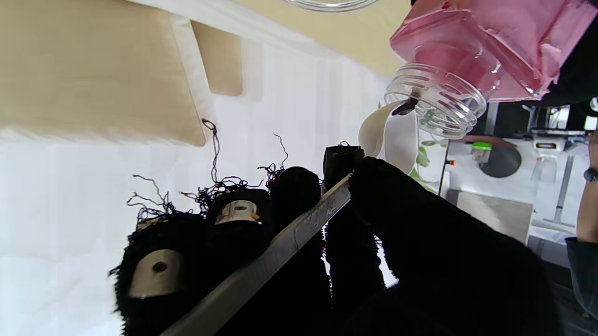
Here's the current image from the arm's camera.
Say the depth of the spot at (575, 157). [centimeters] Round it. Answer: That's 184 centimeters.
Say the depth of the metal spoon at (262, 261). [centimeters] Round it. Answer: That's 7 centimeters.
Say the depth of the spot at (47, 52). [centimeters] Round it. Answer: That's 32 centimeters.
Say the depth of the spot at (184, 130). [centimeters] Round it. Answer: That's 42 centimeters.
Say the depth of the spot at (194, 182). [centimeters] Round it. Answer: That's 44 centimeters.
Say the depth of the spot at (243, 72). [centimeters] Round it. Answer: That's 49 centimeters.
the depth at the spot at (128, 37) in centimeters? Round it. Answer: Estimated at 37 centimeters.
If you stretched a string from the spot at (128, 37) straight to the metal spoon at (262, 261), how long would it be in centimeters? Round it. Answer: Around 44 centimeters.
